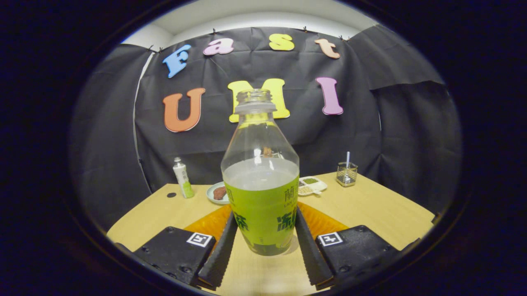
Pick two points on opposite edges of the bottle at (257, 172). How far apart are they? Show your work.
Physical size ≈ 5.5 cm
Edge pixels: (222, 172), (299, 172)
Apparent size = 299 - 222 = 77 px
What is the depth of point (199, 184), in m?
0.698
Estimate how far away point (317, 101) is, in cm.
68.6
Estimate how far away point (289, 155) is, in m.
0.093
